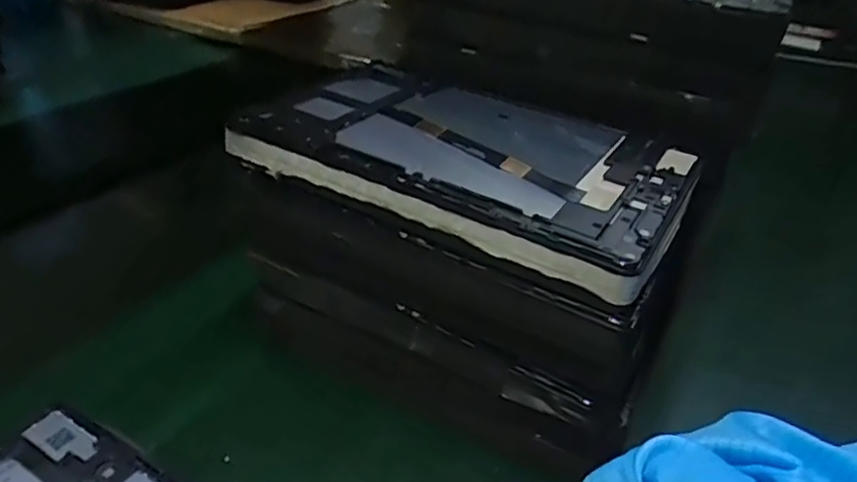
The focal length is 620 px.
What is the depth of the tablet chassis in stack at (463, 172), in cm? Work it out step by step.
Endpoints: (242, 113), (655, 271)
Real span ≈ 26.3 cm
Span in the image = √((655 - 242)² + (271 - 113)²) = 442 px
Distance from the camera = focal length × real span / span in the image = 620 × 26.3 / 442 = 36.9 cm
